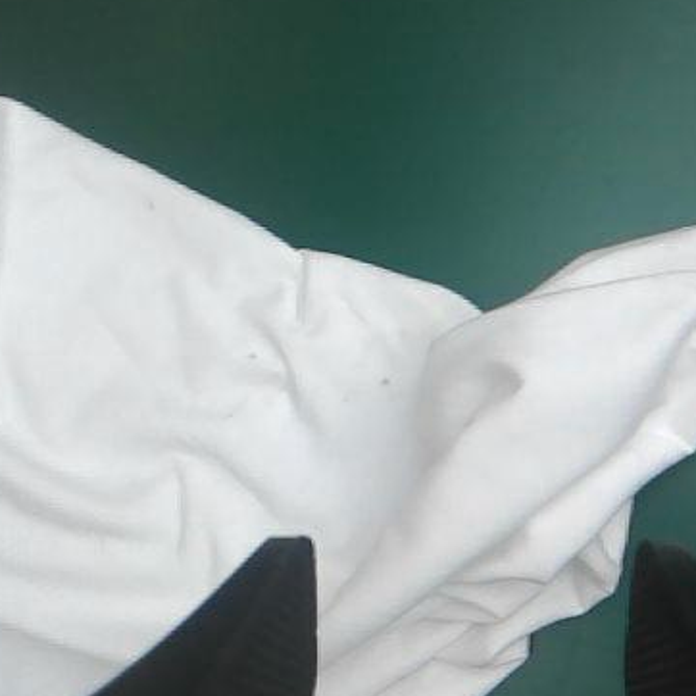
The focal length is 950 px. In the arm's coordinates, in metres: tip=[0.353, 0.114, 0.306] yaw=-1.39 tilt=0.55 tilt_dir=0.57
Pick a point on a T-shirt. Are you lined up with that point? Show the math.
T-shirt: pixel (97, 364)
Where the gripper would land: (594, 538)
Gap right in the picture ≈ -0.200 m
Gap up in the picture ≈ 0.062 m
Picture right, in the arm's axes = (cos(yaw), sin(yaw)) = (cos(-1.39), sin(-1.39)) = (0.180, -0.984)
Picture up, in the arm's axes = (-sin(yaw), cos(yaw)) = (0.984, 0.180)
Move = gap right × picture right + gap up × picture up = -0.200 × (0.180, -0.984) + 0.062 × (0.984, 0.180) = (0.025, 0.208) m
New position = tip + move = (0.353, 0.114) + (0.025, 0.208) = (0.378, 0.322) m
Distance to move = √(0.025² + 0.208²) = 0.209 m
Lined up (within 0.02 m)? 0.209 ≥ 0.02, so no
